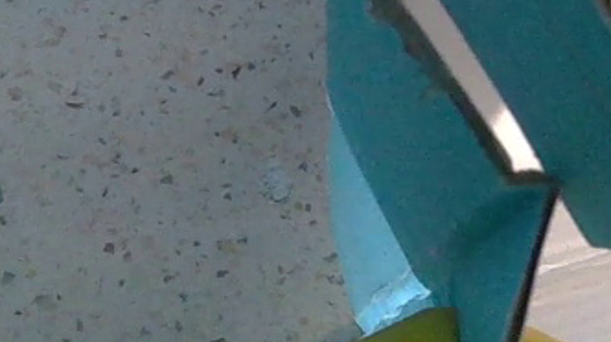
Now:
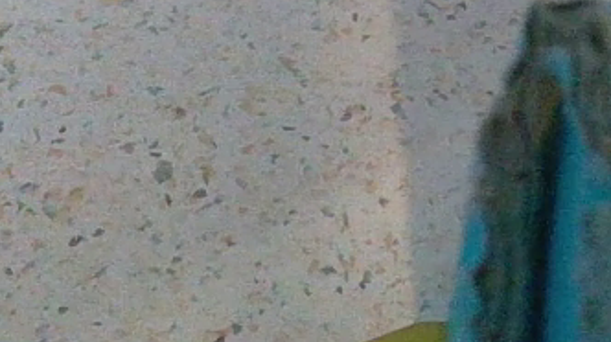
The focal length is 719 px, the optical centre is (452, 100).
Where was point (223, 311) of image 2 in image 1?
[244, 51]
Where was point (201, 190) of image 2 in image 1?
out of view
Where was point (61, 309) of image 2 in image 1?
[123, 17]
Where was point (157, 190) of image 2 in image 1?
out of view
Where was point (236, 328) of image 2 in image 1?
[251, 65]
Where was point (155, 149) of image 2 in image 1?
out of view
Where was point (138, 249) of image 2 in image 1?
out of view
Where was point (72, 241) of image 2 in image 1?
out of view
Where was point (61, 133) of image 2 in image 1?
out of view
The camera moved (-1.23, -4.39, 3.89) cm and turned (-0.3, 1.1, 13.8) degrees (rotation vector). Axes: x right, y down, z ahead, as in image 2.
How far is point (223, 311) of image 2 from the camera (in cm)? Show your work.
Same point in image 1: (244, 51)
Lens distortion: small
With the camera's turn undone = (244, 51) rotated by (0.3, -1.1, -13.8) degrees = (223, 100)
Disparity in y = 100 − 311 = -211 px
Pixels from centre = 100 − 100 = 0 px
Depth = (focal length × move down − pixels from centre × move ahead) ÷ disparity = (719 × (-4.39) − 0 × 3.89) ÷ (-211) = (-3156.41 − 0) ÷ (-211) = -3156.41 ÷ (-211) = 15.0 cm
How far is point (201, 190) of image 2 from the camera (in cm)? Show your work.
Same point in image 1: out of view, so can't triangulate
Depth ≈ 15.8 cm
